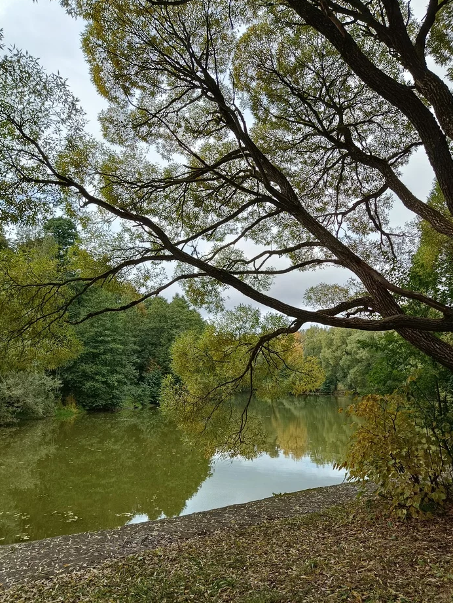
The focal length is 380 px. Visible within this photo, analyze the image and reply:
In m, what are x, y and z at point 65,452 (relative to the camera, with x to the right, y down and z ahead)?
(-5.13, 4.80, 12.08)

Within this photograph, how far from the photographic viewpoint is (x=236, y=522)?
5528 mm

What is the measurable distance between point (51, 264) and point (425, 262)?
5.24 m

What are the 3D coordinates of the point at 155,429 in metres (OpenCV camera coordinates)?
(-3.15, 5.68, 16.83)

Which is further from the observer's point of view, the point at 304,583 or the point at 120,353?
the point at 120,353

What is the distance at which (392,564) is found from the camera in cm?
317

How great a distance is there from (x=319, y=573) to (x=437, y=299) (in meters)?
3.77

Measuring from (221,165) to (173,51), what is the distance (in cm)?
213

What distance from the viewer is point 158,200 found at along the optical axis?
5724mm

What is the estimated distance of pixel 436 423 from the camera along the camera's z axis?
4.63 metres

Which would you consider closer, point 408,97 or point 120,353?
point 408,97

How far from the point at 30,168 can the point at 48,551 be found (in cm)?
471

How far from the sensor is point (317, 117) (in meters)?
4.81

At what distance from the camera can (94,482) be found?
30.2ft

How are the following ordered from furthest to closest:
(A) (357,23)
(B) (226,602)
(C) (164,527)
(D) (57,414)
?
(D) (57,414)
(C) (164,527)
(A) (357,23)
(B) (226,602)

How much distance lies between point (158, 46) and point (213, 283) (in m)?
3.22

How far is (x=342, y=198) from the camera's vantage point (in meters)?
6.68

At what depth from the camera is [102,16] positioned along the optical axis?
4080 millimetres

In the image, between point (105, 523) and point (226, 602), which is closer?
point (226, 602)

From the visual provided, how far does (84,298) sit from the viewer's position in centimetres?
1979

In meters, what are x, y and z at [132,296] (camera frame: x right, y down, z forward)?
(-1.38, -0.07, 5.58)

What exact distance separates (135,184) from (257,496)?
6664mm

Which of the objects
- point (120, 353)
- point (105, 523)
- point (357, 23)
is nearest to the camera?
point (357, 23)
